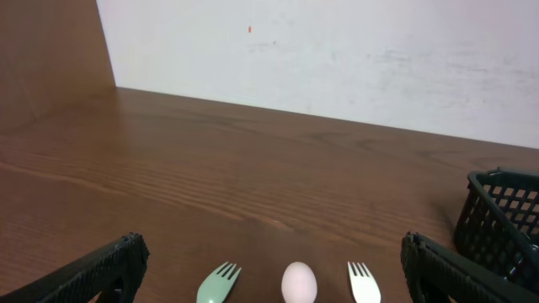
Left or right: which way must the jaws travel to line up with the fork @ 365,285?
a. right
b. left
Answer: a
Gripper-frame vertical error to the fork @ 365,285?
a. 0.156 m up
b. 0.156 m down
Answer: b
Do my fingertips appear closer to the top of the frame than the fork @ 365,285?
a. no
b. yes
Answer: b
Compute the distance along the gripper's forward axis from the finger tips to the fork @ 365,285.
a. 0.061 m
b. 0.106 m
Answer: b
